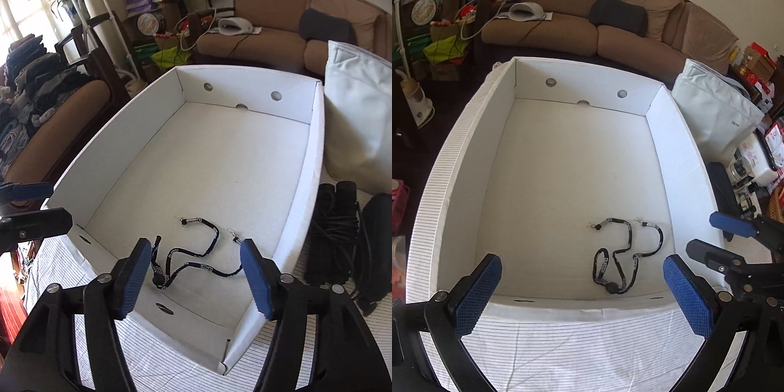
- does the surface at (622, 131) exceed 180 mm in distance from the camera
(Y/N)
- Y
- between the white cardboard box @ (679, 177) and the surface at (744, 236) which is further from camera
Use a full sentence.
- Of the white cardboard box @ (679, 177) and the surface at (744, 236), the more distant from the viewpoint is the white cardboard box @ (679, 177).
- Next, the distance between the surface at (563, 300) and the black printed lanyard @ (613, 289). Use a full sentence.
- Measured in 3D, the distance from the surface at (563, 300) to the black printed lanyard @ (613, 289) is 69 mm.
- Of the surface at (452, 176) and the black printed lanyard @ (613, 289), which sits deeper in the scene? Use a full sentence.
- Depth comparison of the surface at (452, 176) and the black printed lanyard @ (613, 289): the farther is the black printed lanyard @ (613, 289).
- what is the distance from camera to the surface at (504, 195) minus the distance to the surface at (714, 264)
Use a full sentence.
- In this image, the surface at (504, 195) is behind the surface at (714, 264) by roughly 144 mm.
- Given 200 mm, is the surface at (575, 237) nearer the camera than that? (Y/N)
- N
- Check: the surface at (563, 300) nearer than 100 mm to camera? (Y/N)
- N
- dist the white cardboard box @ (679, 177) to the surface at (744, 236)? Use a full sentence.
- From the white cardboard box @ (679, 177) to the surface at (744, 236) it is 158 mm.
